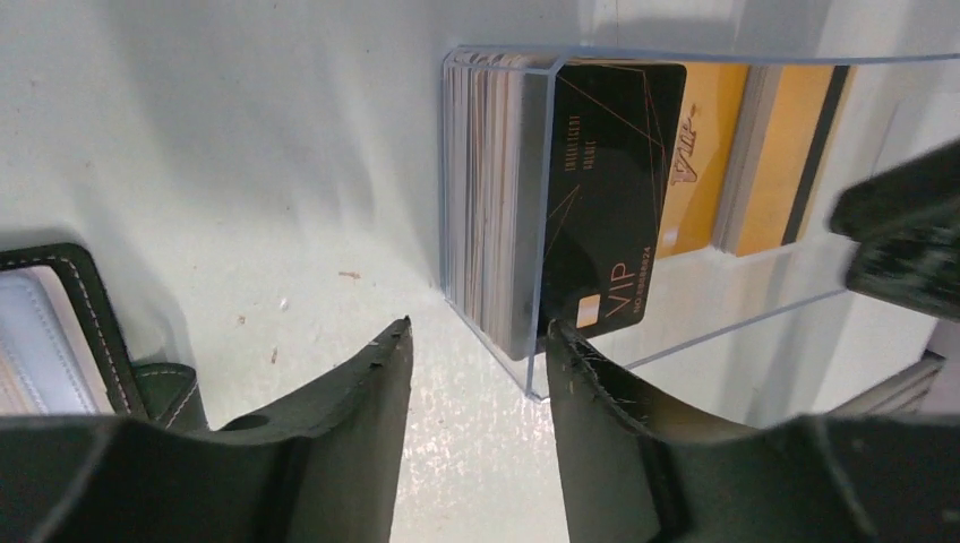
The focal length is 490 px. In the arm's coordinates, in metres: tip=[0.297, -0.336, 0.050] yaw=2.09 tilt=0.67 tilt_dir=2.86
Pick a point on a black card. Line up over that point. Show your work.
Black card: at (618, 101)
Spot straight below the gripper: (427, 286)
Offset right in the picture ≈ 0.036 m
Offset up in the picture ≈ 0.067 m
Picture right, in the arm's axes = (cos(yaw), sin(yaw)) = (cos(2.09), sin(2.09)) = (-0.496, 0.868)
Picture up, in the arm's axes = (-sin(yaw), cos(yaw)) = (-0.868, -0.496)
Move = offset right · picture right + offset up · picture up = 0.036 · (-0.496, 0.868) + 0.067 · (-0.868, -0.496) = (-0.076, -0.002) m
Target = tip + move = (0.297, -0.336) + (-0.076, -0.002) = (0.221, -0.338) m
Length of the move = √((-0.076)² + (-0.002)²) = 0.076 m
Lined up already (within 0.02 m)? 0.076 ≥ 0.02, so no
